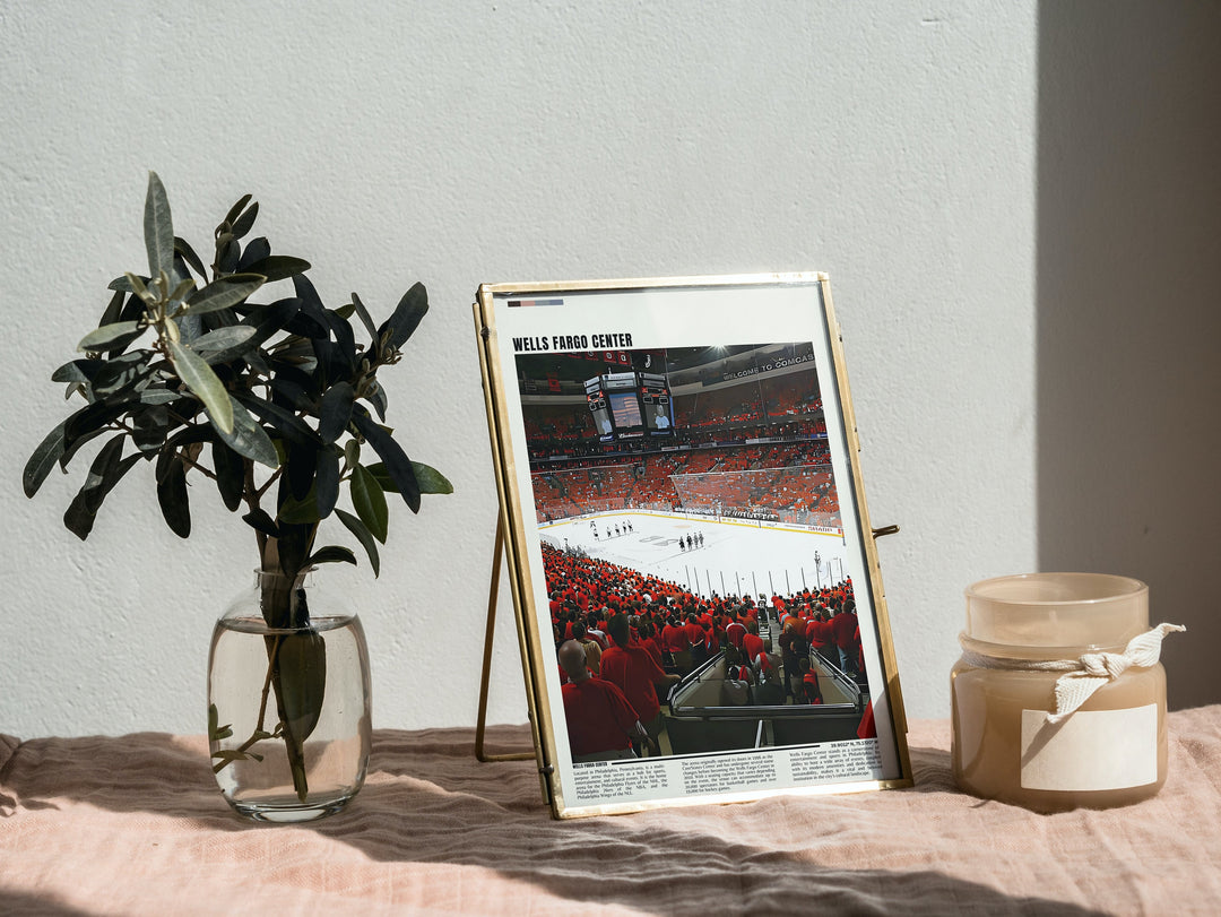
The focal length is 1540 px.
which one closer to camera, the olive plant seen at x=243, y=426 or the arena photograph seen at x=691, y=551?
The olive plant, by the look of it.
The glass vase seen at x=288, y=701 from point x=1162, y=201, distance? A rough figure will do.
My estimate is 54 centimetres.
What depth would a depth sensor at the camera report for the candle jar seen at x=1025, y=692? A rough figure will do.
Around 62 centimetres.
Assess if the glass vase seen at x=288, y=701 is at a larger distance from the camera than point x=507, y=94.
no
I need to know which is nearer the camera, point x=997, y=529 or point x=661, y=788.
Closer: point x=661, y=788
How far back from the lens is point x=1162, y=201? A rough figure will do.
Its depth is about 84 centimetres.
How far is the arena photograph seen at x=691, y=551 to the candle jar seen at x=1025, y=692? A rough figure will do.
Just about 15 centimetres.
